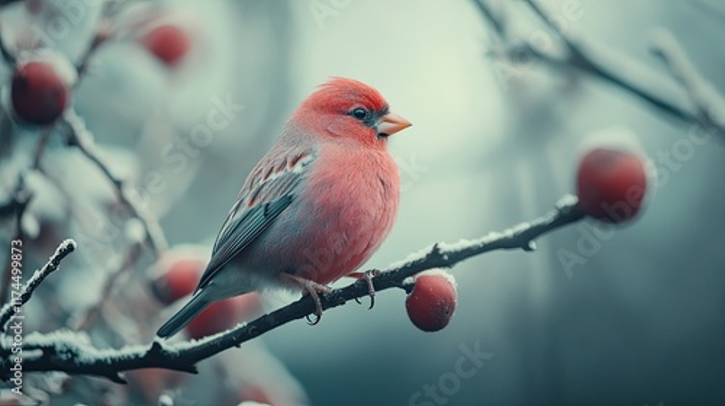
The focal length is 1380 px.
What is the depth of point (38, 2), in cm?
65.9
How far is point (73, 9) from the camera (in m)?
0.67
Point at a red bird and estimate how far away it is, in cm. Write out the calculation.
Location: (308, 200)
Edge pixels: (163, 337), (386, 102)
Size in pixels = √((386 - 163)² + (337 - 102)²) = 324 px
True size ≈ 13.5 cm
Distance from the camera = focal length · true size / size in pixels = 1380 · 13.5 / 324 = 57.5 cm
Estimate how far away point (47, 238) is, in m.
0.62
